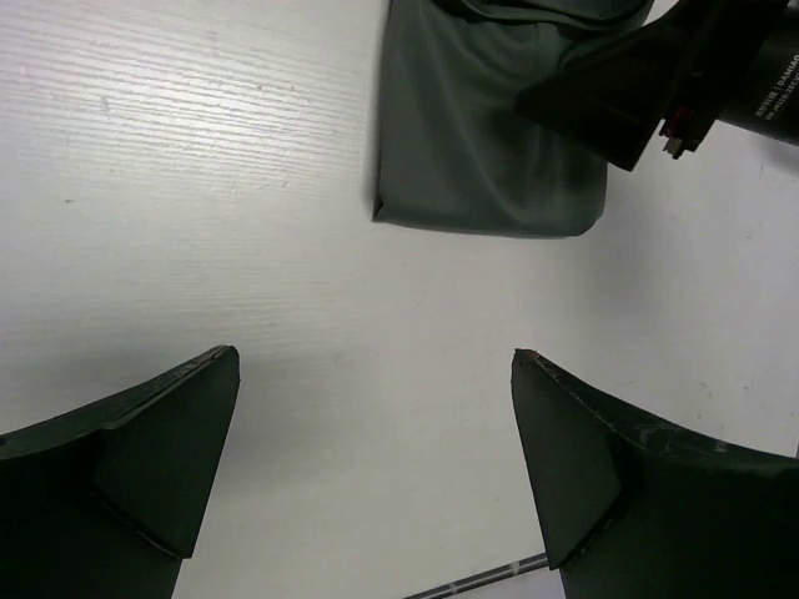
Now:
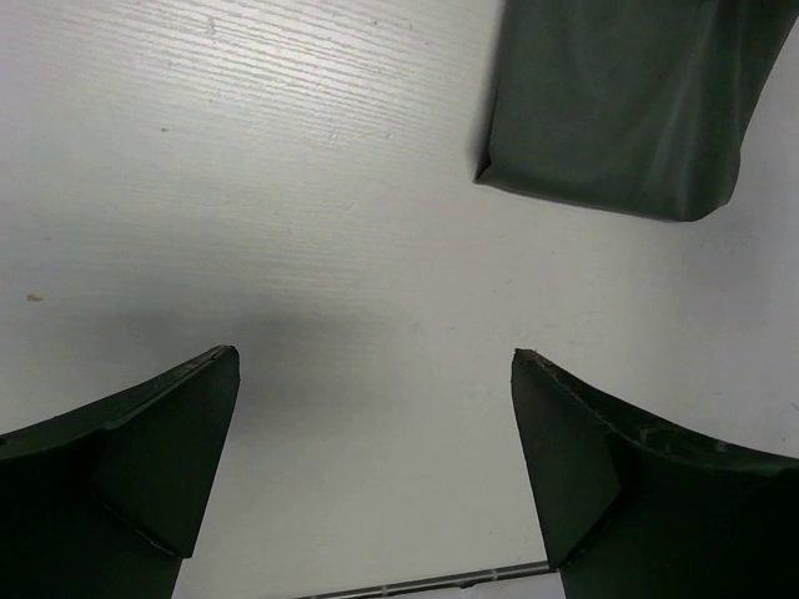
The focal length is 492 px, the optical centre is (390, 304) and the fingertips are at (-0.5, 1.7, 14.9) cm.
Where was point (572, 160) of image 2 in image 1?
[457, 193]
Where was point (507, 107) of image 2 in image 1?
[392, 151]
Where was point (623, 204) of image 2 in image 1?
[509, 228]
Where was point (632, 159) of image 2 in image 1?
[511, 187]
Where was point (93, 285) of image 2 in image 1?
[10, 355]
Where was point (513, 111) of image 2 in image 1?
[398, 154]
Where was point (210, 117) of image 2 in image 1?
[112, 185]
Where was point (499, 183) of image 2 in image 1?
[396, 219]
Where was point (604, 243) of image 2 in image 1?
[500, 263]
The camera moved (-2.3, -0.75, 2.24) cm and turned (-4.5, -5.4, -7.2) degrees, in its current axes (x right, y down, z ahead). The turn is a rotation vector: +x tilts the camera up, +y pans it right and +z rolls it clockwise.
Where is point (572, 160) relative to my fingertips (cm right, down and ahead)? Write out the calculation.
Same point in image 1: (457, 193)
Lens distortion: small
Corrected for the turn = (457, 193) rotated by (4.5, 5.4, 7.2) degrees = (523, 162)
Shift in x = 523 - 572 = -49 px
Pixels from centre = 523 - 390 = 133 px
Depth = (focal length * move right - pixels from centre * move ahead) / shift = (492 * (-2.3) - 133 * 2.24) / (-49) = (-1131.6 - 297.92) / (-49) = -1429.52 / (-49) = 29.2 cm
Right of the camera = (x - centre x) * depth / focal length = (572 - 390) * 29.2 / 492 = 10.8 cm
Down from the camera = (y - centre y) * depth / focal length = (160 - 304) * 29.2 / 492 = -8.5 cm
From the fingertips = (right, down, depth) - fingertips = (10.8, -8.5, 29.2) - (-0.5, 1.7, 14.9) = (11.3, -10.2, 14.3) cm
Between the fingers? no
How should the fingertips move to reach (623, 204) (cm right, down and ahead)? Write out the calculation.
Same point in image 1: (509, 228)
Lens distortion: small
Corrected for the turn = (509, 228) rotated by (4.5, 5.4, 7.2) degrees = (573, 204)
Shift in x = 573 - 623 = -50 px
Pixels from centre = 573 - 390 = 183 px
Depth = (focal length * move right - pixels from centre * move ahead) / shift = (492 * (-2.3) - 183 * 2.24) / (-50) = (-1131.6 - 409.92) / (-50) = -1541.52 / (-50) = 30.8 cm
Right of the camera: about 14.8 cm
Down from the camera: about -6.3 cm
From the fingertips = (right, down, depth) - fingertips = (14.8, -6.3, 30.8) - (-0.5, 1.7, 14.9) = (15.3, -8.0, 15.9) cm
Between the fingers? no
